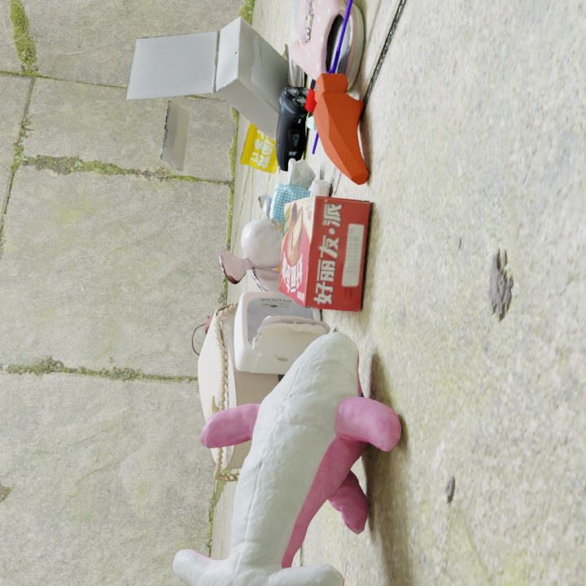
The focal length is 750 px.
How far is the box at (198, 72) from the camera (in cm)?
135.9
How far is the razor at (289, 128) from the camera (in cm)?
122.4
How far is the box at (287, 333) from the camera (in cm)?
91.4
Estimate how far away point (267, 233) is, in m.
1.014
